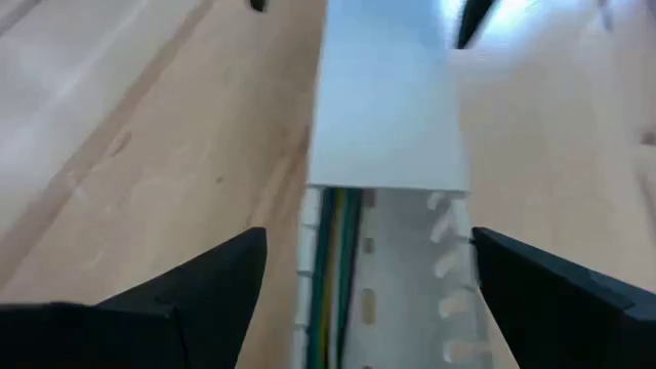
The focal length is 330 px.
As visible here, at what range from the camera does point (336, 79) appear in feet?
0.398

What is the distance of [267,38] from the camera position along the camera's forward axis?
8.42 inches

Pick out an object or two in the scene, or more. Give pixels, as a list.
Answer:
- cables [336, 269]

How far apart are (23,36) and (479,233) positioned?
29.0 centimetres

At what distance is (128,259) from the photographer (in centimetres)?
14.1

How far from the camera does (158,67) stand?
0.656 feet

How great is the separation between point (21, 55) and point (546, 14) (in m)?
0.346

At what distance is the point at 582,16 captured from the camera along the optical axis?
22.9cm

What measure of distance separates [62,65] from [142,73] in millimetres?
52

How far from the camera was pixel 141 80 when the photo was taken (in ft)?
0.638

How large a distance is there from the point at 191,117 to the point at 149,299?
14.1 centimetres

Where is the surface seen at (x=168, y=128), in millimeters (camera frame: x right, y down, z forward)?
(-87, -31, 177)

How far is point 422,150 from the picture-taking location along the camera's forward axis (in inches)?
4.22

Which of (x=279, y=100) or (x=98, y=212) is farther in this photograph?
(x=279, y=100)

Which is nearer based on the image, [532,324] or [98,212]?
[532,324]

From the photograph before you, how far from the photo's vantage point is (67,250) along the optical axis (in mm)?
143

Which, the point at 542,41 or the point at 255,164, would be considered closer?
the point at 255,164

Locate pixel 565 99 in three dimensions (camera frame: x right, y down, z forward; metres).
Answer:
(0.136, -0.051, 0.190)
